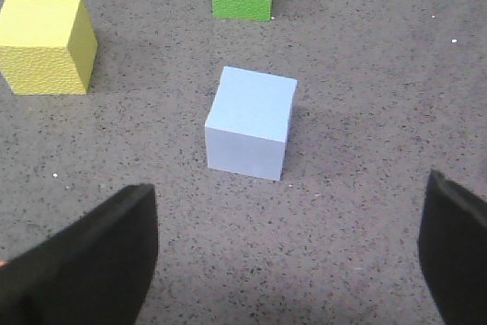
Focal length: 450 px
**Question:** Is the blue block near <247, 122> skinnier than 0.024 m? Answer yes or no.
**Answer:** No

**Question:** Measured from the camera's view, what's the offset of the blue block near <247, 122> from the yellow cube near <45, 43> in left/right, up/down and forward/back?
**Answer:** 0.160 m right / 0.061 m down / 0.029 m back

